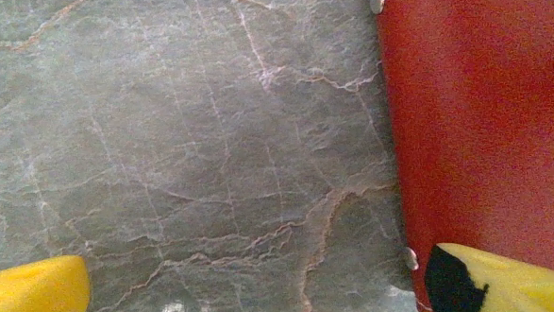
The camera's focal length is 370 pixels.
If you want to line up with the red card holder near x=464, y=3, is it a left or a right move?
Right, judging by the image.
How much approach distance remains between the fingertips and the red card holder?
Close to 2.6 cm.
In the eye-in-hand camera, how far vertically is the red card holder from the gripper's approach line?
6.0 cm up relative to the gripper axis.
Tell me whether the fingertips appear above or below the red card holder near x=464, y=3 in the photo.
The fingertips appear below the red card holder near x=464, y=3 in the photo.
